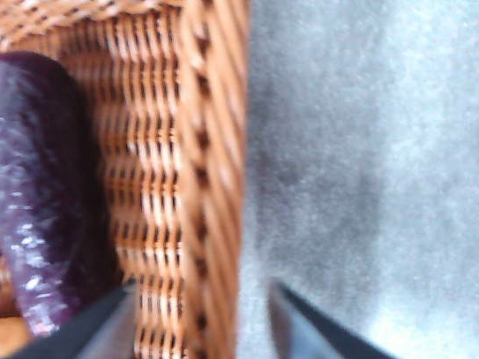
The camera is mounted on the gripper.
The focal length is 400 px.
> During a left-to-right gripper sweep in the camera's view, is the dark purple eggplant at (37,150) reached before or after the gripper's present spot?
Before.
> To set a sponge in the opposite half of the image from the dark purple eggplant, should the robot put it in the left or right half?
Right.
